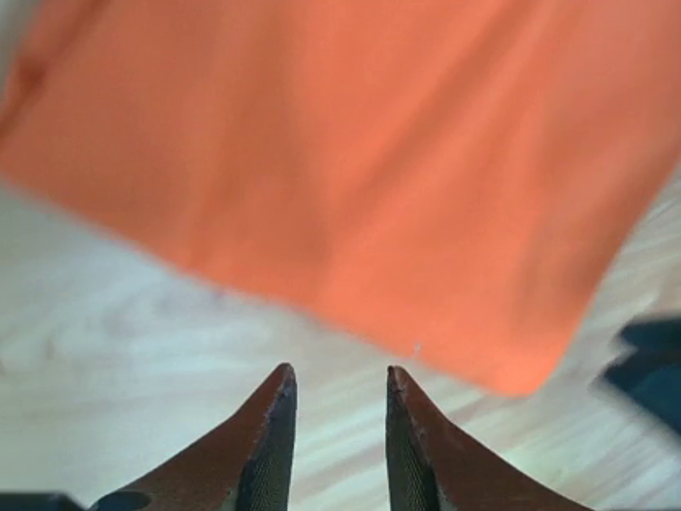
### depth of the orange t-shirt at column 366, row 129
(Unit: centimetres) No need to be exact.
19

### depth of the surface at column 167, row 240
(Unit: centimetres) No need to be exact.
17

### depth of the surface at column 428, row 141
(Unit: centimetres) No need to be exact.
20

### depth of the surface at column 103, row 361
(Unit: centimetres) No need to be exact.
20

